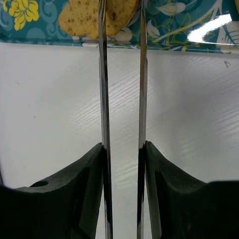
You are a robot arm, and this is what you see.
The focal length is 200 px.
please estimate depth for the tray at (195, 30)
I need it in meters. 0.172 meters from the camera.
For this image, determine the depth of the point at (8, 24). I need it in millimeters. I'd estimate 248 millimeters.
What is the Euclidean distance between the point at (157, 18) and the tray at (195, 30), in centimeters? The distance is about 3.7 centimeters.
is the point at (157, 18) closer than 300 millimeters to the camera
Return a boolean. true
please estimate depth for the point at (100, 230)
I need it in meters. I'd estimate 0.275 meters.
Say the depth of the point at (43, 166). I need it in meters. I'd say 0.286 meters.
